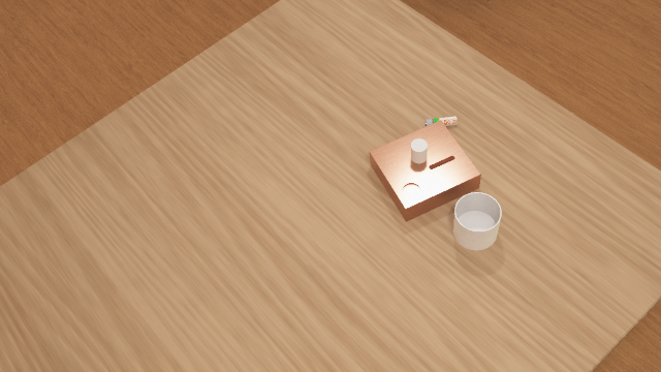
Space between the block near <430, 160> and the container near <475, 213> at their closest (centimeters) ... 3.0
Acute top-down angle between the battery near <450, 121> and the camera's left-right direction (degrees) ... 3
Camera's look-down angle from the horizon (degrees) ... 56
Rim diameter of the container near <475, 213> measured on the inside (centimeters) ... 6.2
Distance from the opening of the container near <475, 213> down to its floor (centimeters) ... 4.8
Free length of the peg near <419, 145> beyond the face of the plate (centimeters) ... 3.0
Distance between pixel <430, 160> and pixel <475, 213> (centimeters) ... 10.5
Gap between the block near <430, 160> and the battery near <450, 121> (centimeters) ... 1.2
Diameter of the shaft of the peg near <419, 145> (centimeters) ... 2.5
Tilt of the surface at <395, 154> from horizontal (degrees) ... 0
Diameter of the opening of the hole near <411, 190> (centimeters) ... 2.7
